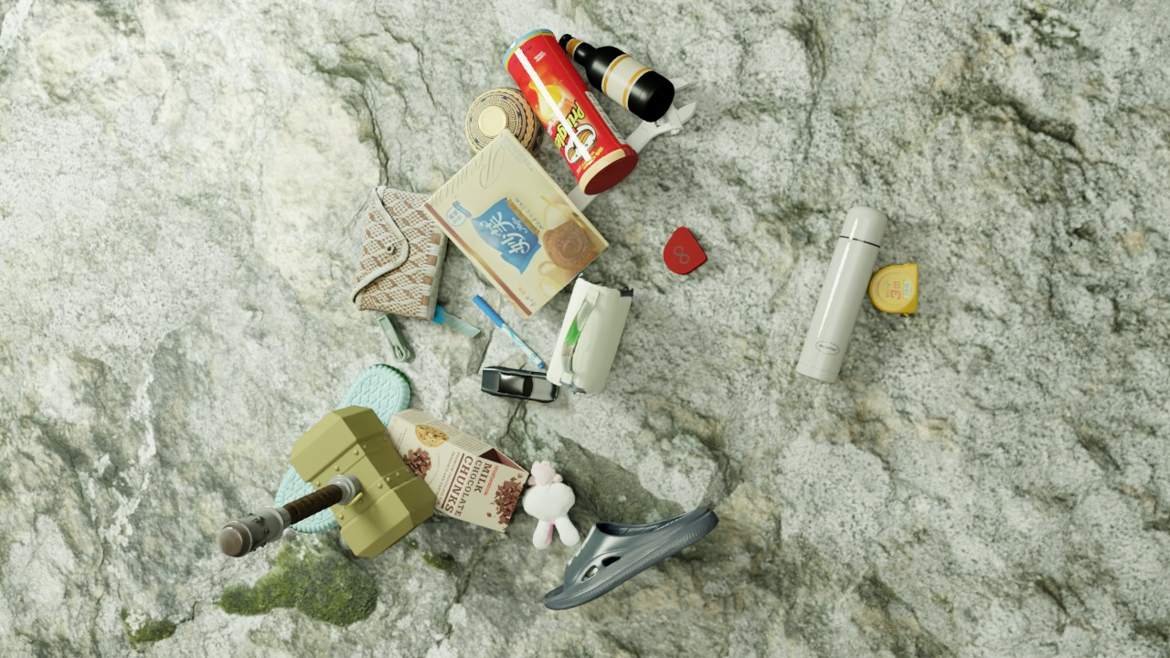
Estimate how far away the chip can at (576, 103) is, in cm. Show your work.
Edges: (516, 40), (616, 184)
Actual size across the view ≈ 23.3 cm
Size in pixels = √((616 − 516)² + (184 − 40)²) = 175 px
Focal length ≈ 840 px
Depth = focal length × actual size ÷ size in pixels = 840 × 23.3 ÷ 175 = 111.8 cm
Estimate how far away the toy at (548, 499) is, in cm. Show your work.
Edges: (535, 461), (547, 549)
Actual size across the view ≈ 12.5 cm
Size in pixels = √((547 − 535)² + (549 − 461)²) = 89 px
Depth = focal length × actual size ÷ size in pixels = 840 × 12.5 ÷ 89 = 118.0 cm
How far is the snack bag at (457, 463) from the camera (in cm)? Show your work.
Edges: (387, 428), (521, 494)
Actual size across the view ≈ 21.4 cm
Size in pixels = √((521 − 387)² + (494 − 428)²) = 149 px
Depth = focal length × actual size ÷ size in pixels = 840 × 21.4 ÷ 149 = 120.6 cm
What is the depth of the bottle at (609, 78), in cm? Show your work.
Edges: (561, 38), (669, 108)
Actual size across the view ≈ 17.1 cm
Size in pixels = √((669 − 561)² + (108 − 38)²) = 129 px
Depth = focal length × actual size ÷ size in pixels = 840 × 17.1 ÷ 129 = 111.3 cm
